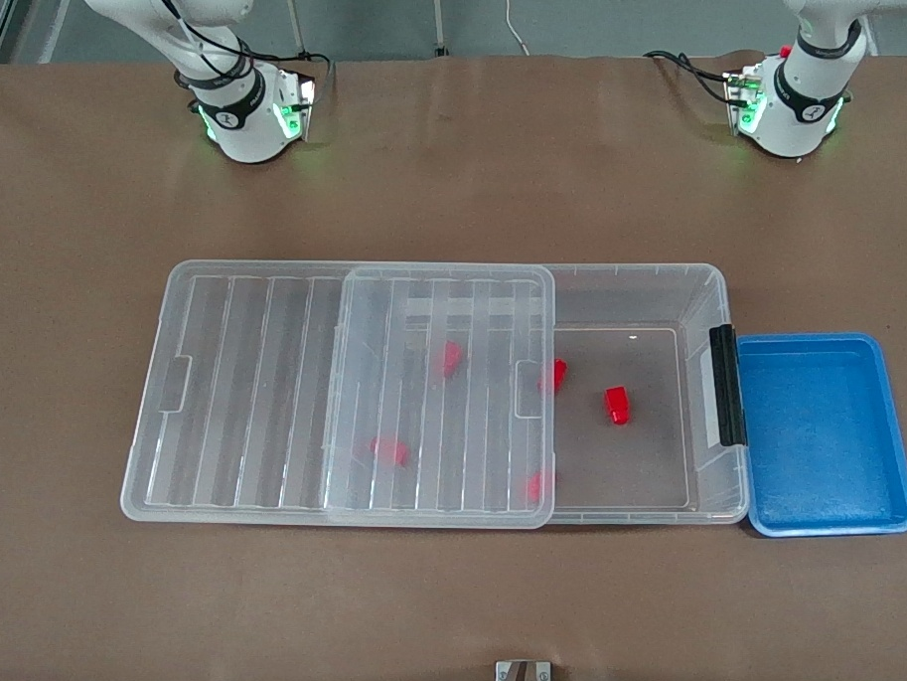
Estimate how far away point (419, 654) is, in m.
0.980
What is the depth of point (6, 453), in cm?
109.7
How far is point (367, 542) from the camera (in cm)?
104.1
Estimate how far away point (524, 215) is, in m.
1.246
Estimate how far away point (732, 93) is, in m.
1.330
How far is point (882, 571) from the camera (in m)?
1.015
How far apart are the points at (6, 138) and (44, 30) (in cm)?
169.0
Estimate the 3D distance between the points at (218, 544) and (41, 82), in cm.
109.1
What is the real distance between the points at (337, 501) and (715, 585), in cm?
59.8
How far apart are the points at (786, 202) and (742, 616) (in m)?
0.774
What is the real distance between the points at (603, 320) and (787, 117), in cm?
52.6
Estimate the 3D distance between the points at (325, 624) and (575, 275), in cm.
73.0
